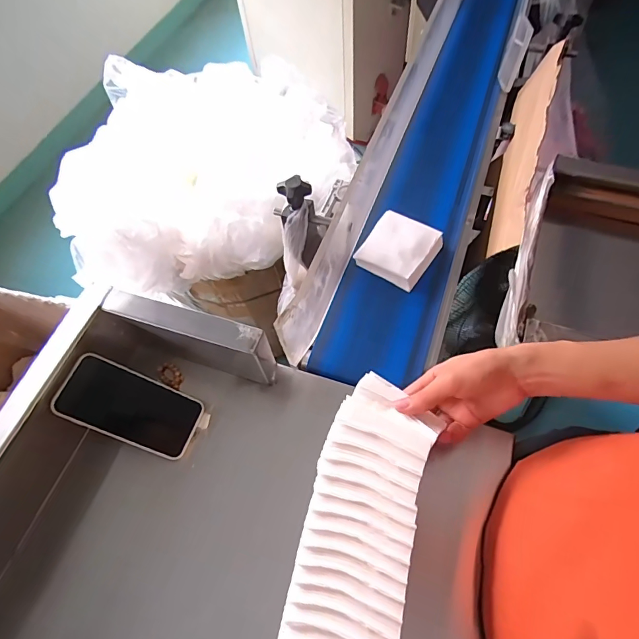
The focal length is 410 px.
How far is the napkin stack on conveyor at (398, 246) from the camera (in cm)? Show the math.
Edges: (370, 232), (430, 265)
Real size across the view ≈ 9.8 cm
Size in pixels = √((430 − 370)² + (265 − 232)²) = 68 px
Depth = focal length × real size ÷ size in pixels = 410 × 9.8 ÷ 68 = 59.1 cm
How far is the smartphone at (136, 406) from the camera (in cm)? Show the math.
Edges: (65, 380), (192, 436)
Real size across the view ≈ 16.2 cm
Size in pixels = √((192 − 65)² + (436 − 380)²) = 139 px
Depth = focal length × real size ÷ size in pixels = 410 × 16.2 ÷ 139 = 47.8 cm
